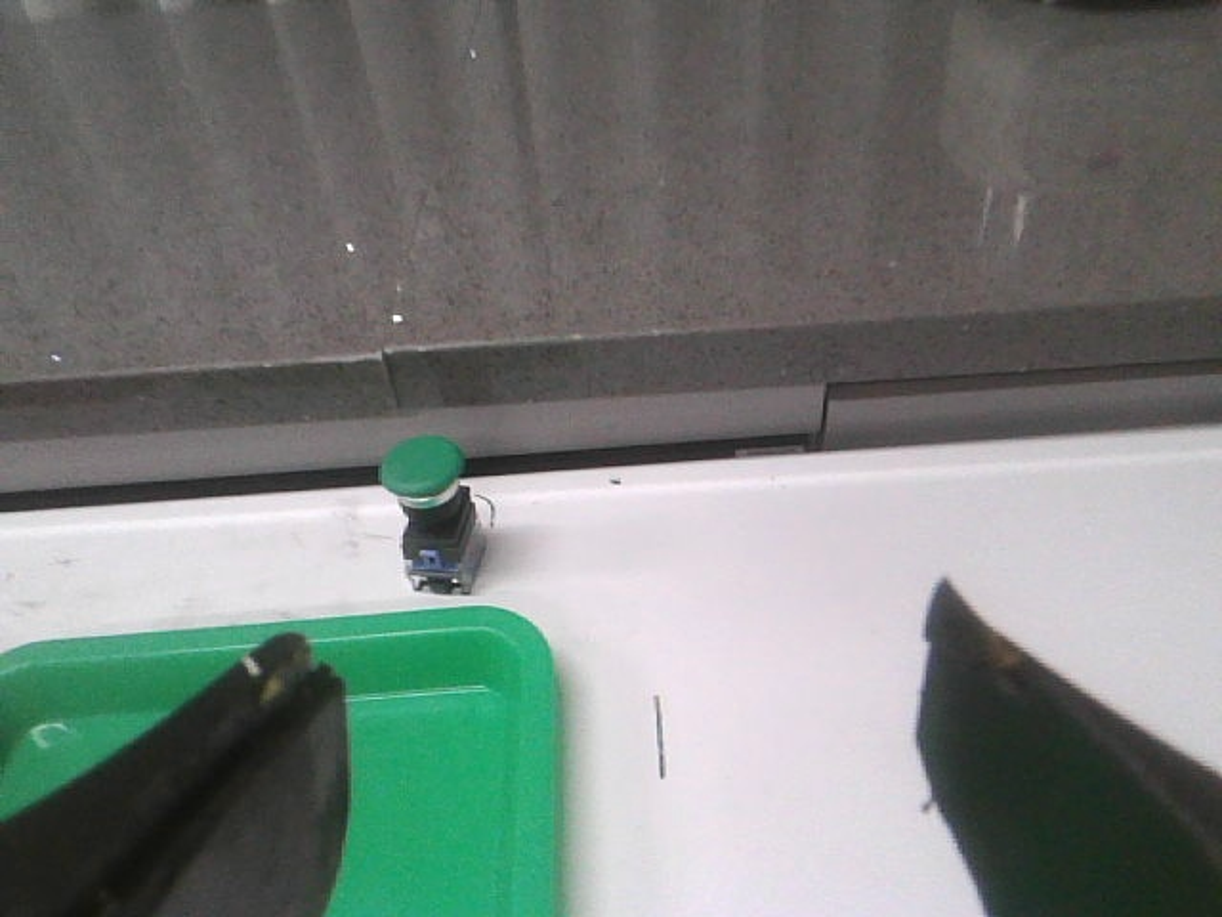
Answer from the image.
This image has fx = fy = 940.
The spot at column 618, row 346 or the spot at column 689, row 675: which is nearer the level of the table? the spot at column 689, row 675
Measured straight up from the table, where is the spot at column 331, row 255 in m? 0.092 m
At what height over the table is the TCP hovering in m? 0.258 m
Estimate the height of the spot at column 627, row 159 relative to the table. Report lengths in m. 0.090 m
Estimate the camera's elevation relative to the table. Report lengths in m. 0.359 m
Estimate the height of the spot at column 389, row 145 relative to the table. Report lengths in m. 0.092 m
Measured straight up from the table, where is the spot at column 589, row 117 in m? 0.090 m
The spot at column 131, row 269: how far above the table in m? 0.093 m
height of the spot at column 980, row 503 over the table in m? 0.000 m
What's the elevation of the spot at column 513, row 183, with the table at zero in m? 0.091 m
